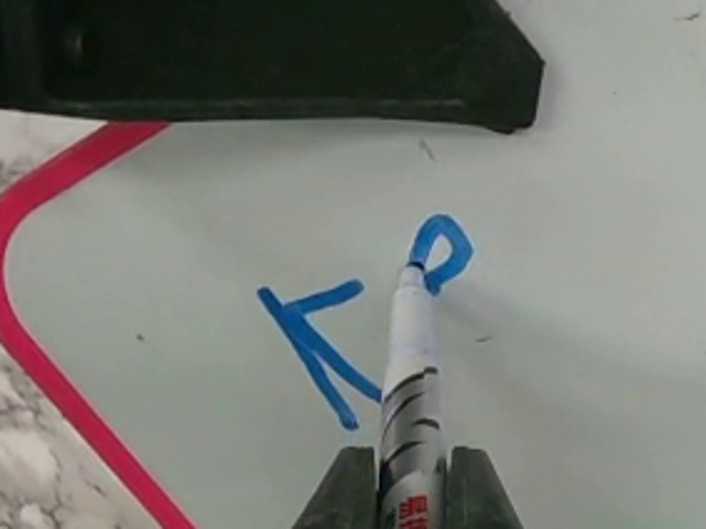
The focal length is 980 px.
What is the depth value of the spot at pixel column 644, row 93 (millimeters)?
172
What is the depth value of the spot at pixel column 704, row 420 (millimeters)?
198
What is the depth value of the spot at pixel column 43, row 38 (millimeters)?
147
